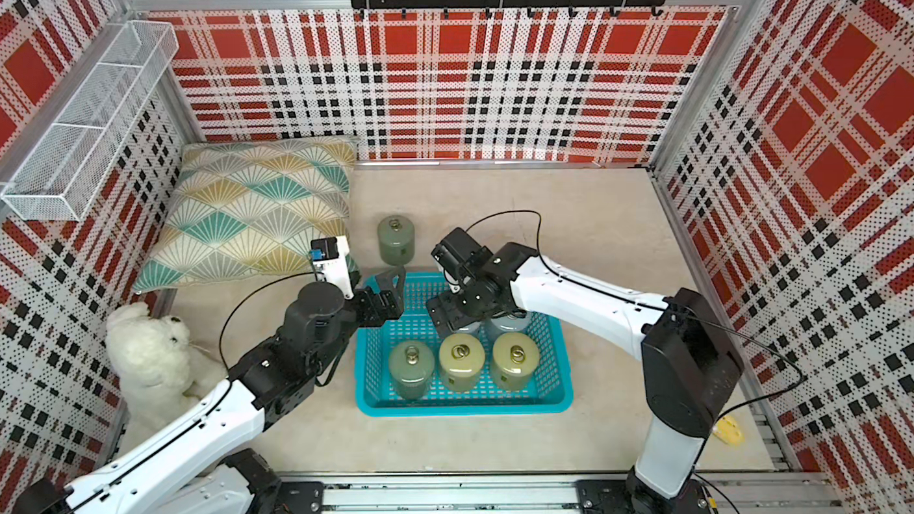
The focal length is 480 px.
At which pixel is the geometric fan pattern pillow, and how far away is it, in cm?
(242, 211), 93.4 cm
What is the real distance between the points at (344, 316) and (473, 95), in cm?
73.4
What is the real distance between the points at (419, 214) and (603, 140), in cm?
52.1
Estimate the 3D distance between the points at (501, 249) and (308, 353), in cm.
29.6
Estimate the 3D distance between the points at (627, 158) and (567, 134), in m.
0.178
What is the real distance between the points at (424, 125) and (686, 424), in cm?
89.0
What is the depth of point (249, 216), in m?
0.929
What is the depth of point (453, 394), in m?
0.872
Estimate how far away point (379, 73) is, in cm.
108.6
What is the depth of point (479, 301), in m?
0.655
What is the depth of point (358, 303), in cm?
68.0
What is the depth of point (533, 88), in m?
1.125
